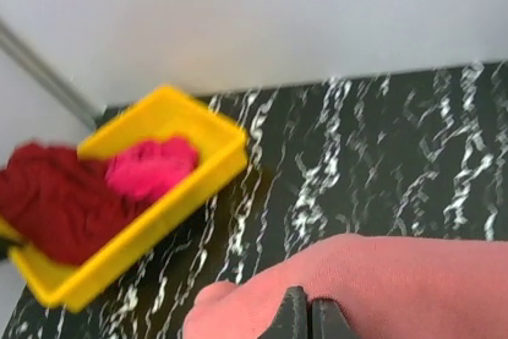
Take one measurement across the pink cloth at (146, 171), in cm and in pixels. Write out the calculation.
Real size ≈ 13.9 cm
Edge pixels: (114, 190), (191, 145)
Size in the image = √((191 - 114)² + (190 - 145)²) = 89 px
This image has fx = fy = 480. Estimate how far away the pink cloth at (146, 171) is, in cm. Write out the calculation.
Distance from the camera = focal length × real size / size in the image = 480 × 13.9 / 89 = 75.0 cm
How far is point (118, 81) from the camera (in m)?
0.912
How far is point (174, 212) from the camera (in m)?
0.727
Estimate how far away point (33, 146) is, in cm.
69.4
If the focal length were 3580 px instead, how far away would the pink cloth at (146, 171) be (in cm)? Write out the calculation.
Distance from the camera = focal length × real size / size in the image = 3580 × 13.9 / 89 = 559.1 cm
